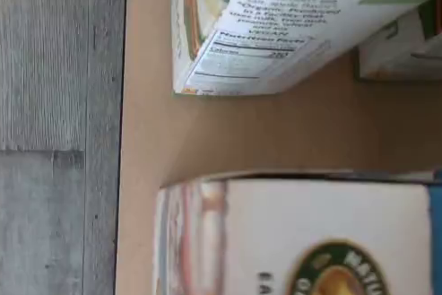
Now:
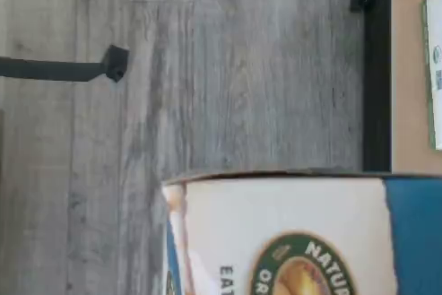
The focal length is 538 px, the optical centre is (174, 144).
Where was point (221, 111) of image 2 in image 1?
out of view
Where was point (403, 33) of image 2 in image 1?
out of view
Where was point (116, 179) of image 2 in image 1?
out of view
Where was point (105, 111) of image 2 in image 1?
out of view
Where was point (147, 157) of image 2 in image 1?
out of view
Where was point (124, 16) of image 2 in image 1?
out of view
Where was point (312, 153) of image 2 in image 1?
[63, 111]
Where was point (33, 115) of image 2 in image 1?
out of view
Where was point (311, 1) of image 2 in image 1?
out of view
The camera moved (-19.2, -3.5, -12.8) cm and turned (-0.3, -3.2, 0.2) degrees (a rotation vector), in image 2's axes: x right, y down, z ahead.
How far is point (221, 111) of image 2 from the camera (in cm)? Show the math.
Match in image 1: out of view, so can't triangulate
Depth ≈ 52.7 cm
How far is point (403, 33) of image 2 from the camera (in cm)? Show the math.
Match in image 1: out of view, so can't triangulate
Depth ≈ 45.5 cm
